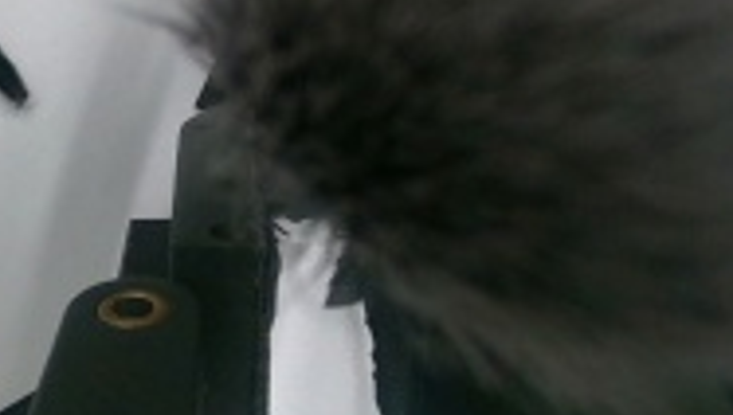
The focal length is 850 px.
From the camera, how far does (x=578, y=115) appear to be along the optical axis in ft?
0.211

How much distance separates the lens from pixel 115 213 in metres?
0.216

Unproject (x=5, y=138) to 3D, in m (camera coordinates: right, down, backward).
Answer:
(-0.097, -0.018, -0.216)

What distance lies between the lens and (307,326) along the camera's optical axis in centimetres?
21.6

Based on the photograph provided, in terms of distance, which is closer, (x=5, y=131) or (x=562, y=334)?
(x=562, y=334)

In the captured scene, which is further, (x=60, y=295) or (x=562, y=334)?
(x=60, y=295)

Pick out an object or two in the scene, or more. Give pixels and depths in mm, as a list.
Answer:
- large makeup brush (554, 5): 63 mm

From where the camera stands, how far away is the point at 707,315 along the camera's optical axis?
0.067 meters

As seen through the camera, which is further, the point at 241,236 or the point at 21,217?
the point at 21,217

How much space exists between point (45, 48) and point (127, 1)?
0.030m

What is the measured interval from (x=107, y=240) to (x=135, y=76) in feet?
0.169

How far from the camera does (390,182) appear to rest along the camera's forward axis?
2.72 inches

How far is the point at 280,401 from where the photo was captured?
207mm

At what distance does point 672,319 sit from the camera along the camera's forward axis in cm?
6.7

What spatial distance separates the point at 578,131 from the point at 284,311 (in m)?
0.159

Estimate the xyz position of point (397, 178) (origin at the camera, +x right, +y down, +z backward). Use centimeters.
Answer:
(0.2, -0.2, -6.9)

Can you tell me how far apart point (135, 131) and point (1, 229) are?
0.147 ft

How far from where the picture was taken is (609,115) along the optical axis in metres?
0.064
